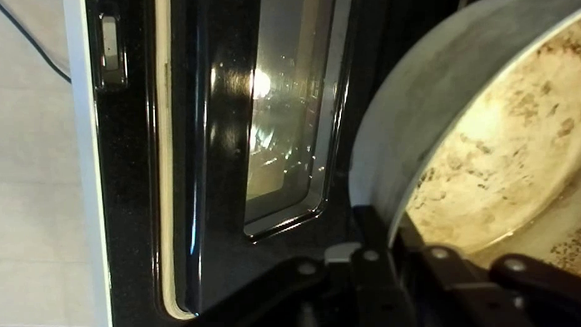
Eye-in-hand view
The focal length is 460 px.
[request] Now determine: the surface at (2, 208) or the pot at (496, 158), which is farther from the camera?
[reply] The surface at (2, 208)
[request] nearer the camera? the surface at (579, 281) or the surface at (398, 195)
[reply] The surface at (579, 281)
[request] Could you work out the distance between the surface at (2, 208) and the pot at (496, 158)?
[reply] 1.23 m
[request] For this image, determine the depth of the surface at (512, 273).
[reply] 0.11 m
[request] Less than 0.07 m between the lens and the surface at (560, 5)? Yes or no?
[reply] No
